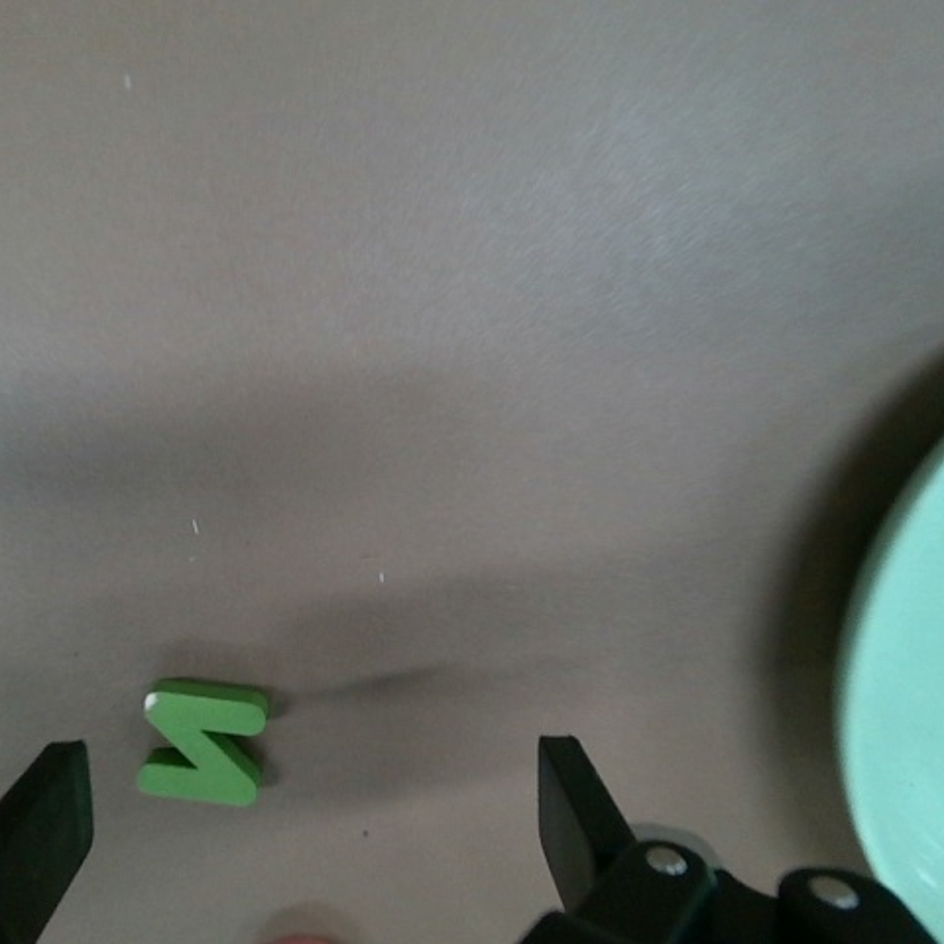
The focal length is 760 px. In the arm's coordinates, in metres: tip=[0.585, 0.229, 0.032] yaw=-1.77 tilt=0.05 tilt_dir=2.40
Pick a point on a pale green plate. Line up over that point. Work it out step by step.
Pale green plate: pixel (913, 699)
Where the gripper would land: (325, 681)
Offset right in the picture ~ 0.152 m
Offset up in the picture ~ -0.006 m
Picture right, in the arm's axes = (cos(yaw), sin(yaw)) = (cos(-1.77), sin(-1.77)) = (-0.198, -0.980)
Picture up, in the arm's axes = (-sin(yaw), cos(yaw)) = (0.980, -0.198)
Move = offset right * picture right + offset up * picture up = 0.152 * (-0.198, -0.980) + (-0.006) * (0.980, -0.198) = (-0.036, -0.148) m
Target = tip + move = (0.585, 0.229) + (-0.036, -0.148) = (0.549, 0.081) m
Distance to move = sqrt((-0.036)**2 + (-0.148)**2) = 0.152 m
Already lined up (within 0.02 m)? 0.152 >= 0.02, so no
